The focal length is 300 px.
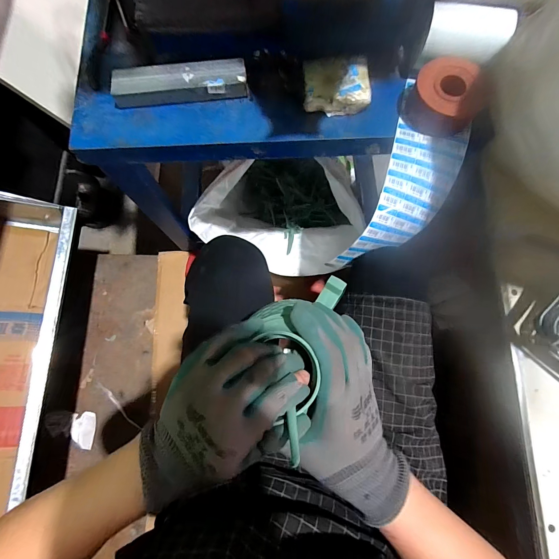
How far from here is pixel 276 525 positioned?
0.938 ft

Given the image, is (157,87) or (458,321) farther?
(458,321)

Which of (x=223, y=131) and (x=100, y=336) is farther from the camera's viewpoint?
(x=100, y=336)

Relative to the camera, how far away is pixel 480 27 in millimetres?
424

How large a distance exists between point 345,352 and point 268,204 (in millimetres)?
779

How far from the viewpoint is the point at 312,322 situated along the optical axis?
26.5 cm

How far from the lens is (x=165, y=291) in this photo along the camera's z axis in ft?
3.128

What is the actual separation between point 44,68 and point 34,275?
1.973 feet

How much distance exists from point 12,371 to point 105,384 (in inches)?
8.97

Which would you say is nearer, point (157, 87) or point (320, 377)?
point (320, 377)

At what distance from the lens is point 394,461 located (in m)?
0.277

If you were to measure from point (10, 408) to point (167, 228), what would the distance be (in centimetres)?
58.2

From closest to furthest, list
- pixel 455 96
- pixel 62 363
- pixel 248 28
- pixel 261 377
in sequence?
pixel 261 377 → pixel 455 96 → pixel 248 28 → pixel 62 363

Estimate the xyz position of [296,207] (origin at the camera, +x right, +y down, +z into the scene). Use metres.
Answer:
(0.055, -0.231, 0.959)

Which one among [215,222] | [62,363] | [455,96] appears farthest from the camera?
[62,363]

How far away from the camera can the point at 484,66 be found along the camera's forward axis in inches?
17.03

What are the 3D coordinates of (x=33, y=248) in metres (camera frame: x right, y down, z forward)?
(-0.666, -0.084, 0.810)

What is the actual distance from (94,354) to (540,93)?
112.4cm

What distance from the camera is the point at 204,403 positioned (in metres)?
0.229

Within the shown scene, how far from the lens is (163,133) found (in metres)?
0.461

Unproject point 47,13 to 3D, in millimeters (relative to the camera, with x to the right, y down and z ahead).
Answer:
(-673, -773, 870)

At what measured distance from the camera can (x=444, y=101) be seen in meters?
0.420

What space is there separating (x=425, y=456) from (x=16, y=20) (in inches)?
52.58
